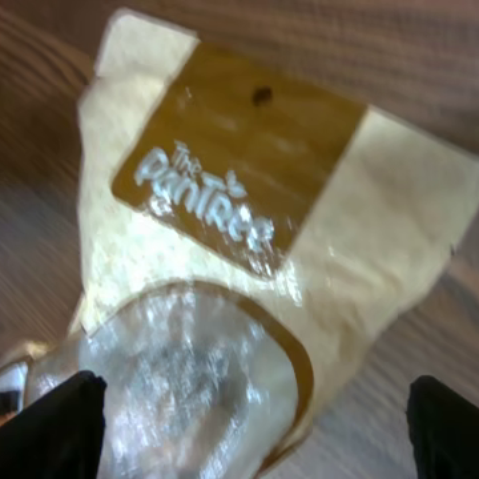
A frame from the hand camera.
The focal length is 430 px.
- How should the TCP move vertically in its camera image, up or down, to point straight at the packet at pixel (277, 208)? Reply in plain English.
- Head up to aim at the packet at pixel (277, 208).
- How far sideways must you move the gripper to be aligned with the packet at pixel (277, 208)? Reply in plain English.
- Roughly 3 millimeters right.
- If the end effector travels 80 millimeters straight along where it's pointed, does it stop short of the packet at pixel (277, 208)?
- Nope
